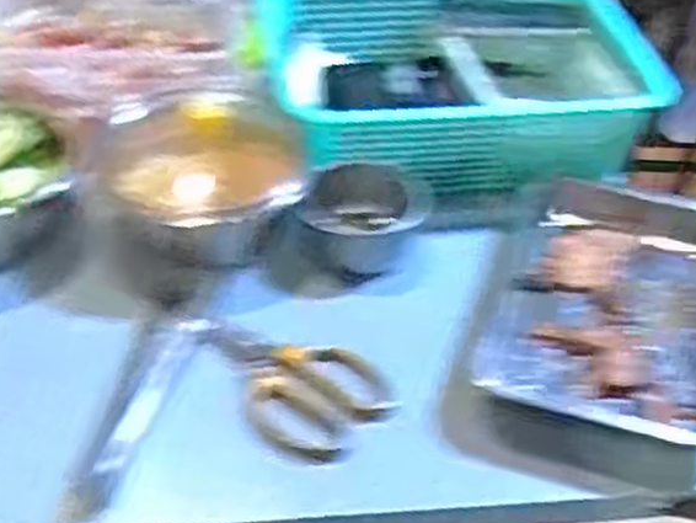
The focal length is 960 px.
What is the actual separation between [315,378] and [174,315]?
137 mm

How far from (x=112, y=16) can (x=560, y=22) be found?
0.500m

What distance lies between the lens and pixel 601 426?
75.8 cm

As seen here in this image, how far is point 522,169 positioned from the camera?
921 mm

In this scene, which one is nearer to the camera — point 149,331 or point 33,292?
point 149,331

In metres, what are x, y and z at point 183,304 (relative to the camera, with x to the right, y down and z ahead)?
(-0.138, 0.037, 0.826)

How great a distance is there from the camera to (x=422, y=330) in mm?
839

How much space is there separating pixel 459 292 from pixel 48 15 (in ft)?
1.694

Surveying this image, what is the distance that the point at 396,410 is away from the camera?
2.519 ft

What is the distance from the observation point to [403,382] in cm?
79.0

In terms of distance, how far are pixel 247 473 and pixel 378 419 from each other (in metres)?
0.110

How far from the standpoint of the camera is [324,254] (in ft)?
2.996

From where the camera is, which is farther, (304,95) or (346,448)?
(304,95)

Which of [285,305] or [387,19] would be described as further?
[387,19]

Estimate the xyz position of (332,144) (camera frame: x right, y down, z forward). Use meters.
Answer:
(-0.014, -0.109, 0.906)

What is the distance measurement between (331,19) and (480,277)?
0.372 metres

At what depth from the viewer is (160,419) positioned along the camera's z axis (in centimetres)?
74.5

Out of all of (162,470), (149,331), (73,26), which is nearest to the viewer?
(162,470)

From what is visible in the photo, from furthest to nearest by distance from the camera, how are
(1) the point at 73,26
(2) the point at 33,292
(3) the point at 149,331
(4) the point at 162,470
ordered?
(1) the point at 73,26, (2) the point at 33,292, (3) the point at 149,331, (4) the point at 162,470

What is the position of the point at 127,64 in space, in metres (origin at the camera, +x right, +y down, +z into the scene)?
(-0.225, -0.201, 1.009)

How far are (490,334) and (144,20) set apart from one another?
1.714 feet

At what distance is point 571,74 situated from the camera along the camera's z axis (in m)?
1.116

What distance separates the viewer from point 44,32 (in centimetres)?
100.6
